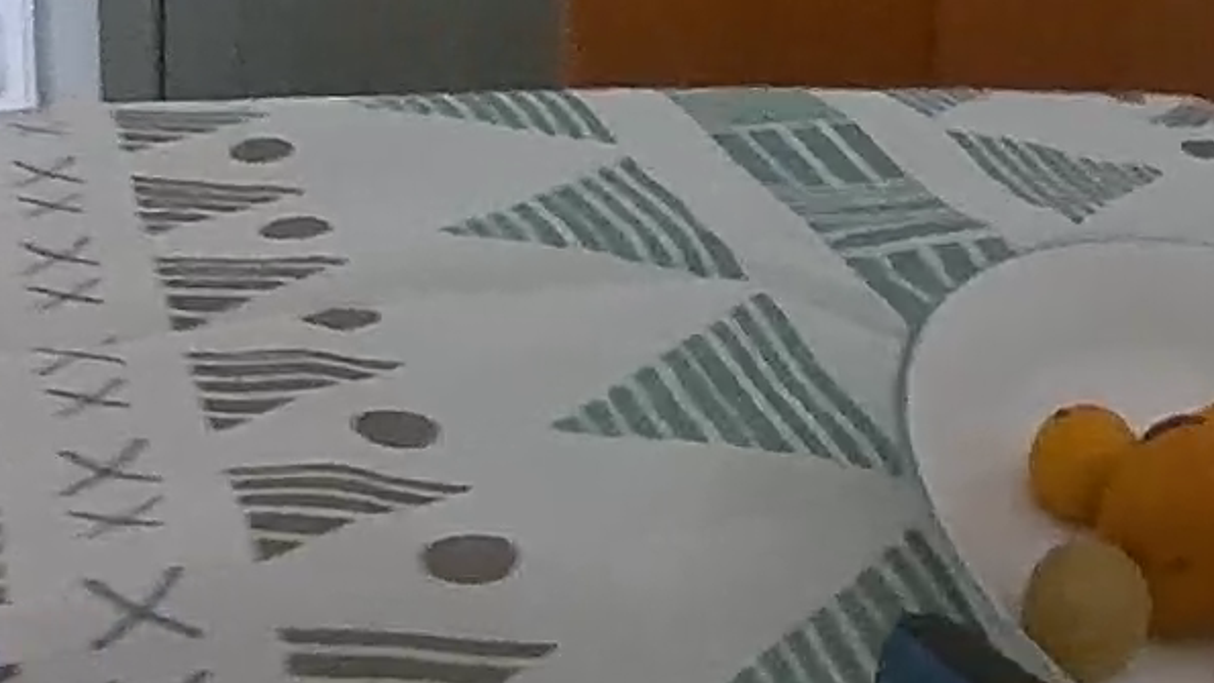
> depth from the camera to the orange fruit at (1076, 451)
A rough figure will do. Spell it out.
Thirty-one centimetres
